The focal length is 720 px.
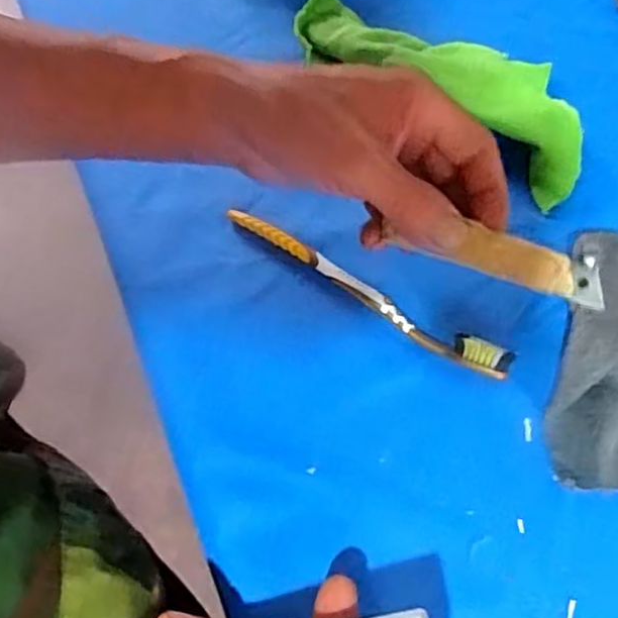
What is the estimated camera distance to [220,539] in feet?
1.119

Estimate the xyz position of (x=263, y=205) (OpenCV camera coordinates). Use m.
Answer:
(-0.027, -0.063, 0.440)

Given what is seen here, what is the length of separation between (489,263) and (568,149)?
13.9 cm

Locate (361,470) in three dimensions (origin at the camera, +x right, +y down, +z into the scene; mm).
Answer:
(26, 78, 352)

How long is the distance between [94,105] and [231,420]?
16.5 centimetres

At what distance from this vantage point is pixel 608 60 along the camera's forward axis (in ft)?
1.609

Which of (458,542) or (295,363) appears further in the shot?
(295,363)

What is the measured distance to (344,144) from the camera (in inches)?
12.39

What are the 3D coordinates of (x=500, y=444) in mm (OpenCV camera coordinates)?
(95, 67, 352)

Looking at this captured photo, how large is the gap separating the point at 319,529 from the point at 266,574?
0.100ft

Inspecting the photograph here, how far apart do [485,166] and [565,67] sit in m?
0.211

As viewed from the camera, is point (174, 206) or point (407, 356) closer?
point (407, 356)

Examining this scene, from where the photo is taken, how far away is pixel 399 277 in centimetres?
41.2

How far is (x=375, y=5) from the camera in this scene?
53.8 centimetres

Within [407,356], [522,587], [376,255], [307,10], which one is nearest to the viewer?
[522,587]

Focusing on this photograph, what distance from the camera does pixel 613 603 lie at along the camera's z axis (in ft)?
1.033

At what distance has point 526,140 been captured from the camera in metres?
0.422

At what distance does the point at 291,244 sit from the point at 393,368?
9.2cm

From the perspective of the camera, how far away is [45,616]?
0.346 meters

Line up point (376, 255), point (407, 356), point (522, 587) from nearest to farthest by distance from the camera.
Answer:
point (522, 587) → point (407, 356) → point (376, 255)

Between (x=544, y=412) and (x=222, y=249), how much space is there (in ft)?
0.656

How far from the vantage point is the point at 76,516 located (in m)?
0.390

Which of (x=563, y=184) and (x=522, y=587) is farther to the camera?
(x=563, y=184)
